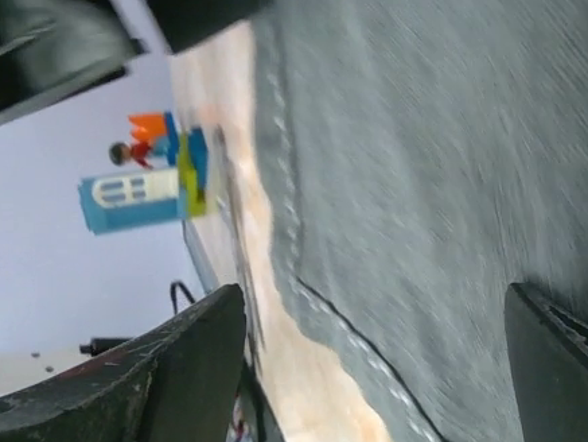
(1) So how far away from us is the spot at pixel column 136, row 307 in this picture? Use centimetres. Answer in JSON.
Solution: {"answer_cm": 95.0}
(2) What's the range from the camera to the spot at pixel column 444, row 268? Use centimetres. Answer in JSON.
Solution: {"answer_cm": 18.2}
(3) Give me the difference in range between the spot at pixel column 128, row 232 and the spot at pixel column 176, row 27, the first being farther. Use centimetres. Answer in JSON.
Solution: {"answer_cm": 57.4}
